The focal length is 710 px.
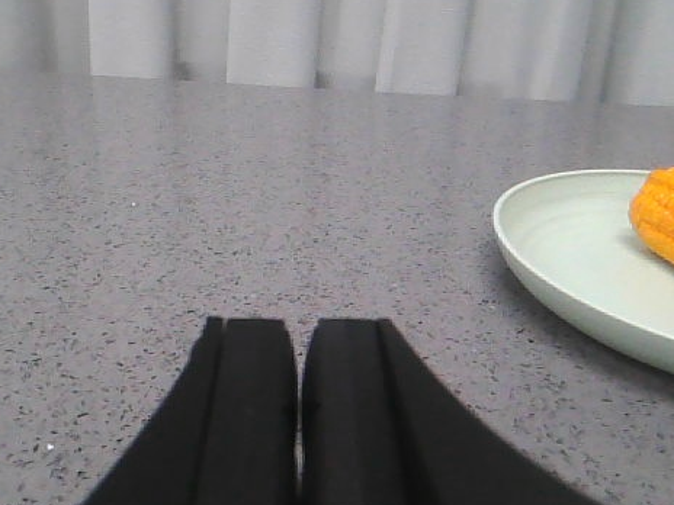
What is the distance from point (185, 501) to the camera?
71 mm

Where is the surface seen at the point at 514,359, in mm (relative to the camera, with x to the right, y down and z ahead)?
(69, 41, 285)

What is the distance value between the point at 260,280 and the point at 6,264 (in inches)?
4.73

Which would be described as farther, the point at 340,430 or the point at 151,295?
the point at 151,295

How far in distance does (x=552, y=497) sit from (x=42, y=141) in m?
0.499

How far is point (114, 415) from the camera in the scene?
24.1 centimetres

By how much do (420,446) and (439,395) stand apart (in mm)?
13

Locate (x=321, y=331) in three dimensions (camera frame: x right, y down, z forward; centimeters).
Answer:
(-0.2, 1.2, 11.2)

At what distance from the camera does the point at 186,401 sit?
0.294 ft

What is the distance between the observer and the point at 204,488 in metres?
0.076

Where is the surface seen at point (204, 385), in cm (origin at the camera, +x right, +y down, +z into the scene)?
(-1.7, 1.7, 9.3)

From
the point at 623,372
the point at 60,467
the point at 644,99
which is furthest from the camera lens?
the point at 644,99

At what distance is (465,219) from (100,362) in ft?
0.728

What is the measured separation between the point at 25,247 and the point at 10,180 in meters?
0.100

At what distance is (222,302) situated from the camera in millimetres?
311

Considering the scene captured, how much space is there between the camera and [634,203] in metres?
0.370

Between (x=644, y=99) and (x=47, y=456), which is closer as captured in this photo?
(x=47, y=456)

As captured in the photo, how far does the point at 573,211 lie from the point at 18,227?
0.985ft

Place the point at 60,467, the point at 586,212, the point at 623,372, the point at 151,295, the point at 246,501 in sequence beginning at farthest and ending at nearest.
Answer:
1. the point at 586,212
2. the point at 151,295
3. the point at 623,372
4. the point at 60,467
5. the point at 246,501

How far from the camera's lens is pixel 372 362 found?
0.105 meters

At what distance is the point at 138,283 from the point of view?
32.1 centimetres

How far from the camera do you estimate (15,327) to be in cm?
28.4

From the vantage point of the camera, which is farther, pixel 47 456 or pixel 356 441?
pixel 47 456
